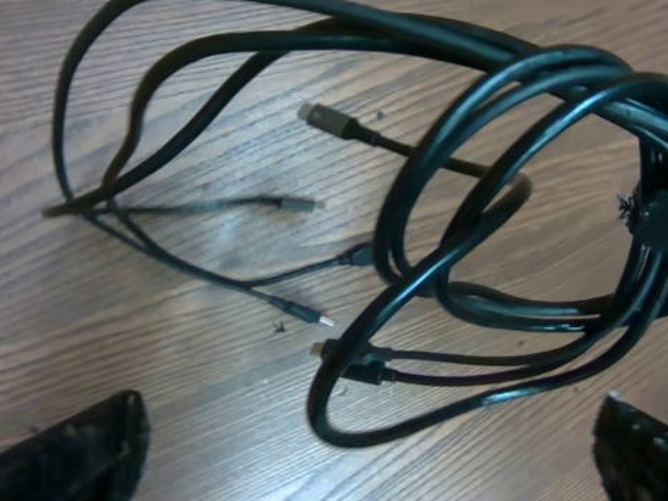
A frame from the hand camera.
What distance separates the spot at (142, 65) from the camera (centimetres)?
31.7 cm
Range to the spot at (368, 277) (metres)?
0.357 m
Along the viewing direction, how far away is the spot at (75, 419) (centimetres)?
8.1 cm
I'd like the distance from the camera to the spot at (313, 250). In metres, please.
0.347 m
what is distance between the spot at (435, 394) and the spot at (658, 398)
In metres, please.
0.256 m
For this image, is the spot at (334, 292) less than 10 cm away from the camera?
no
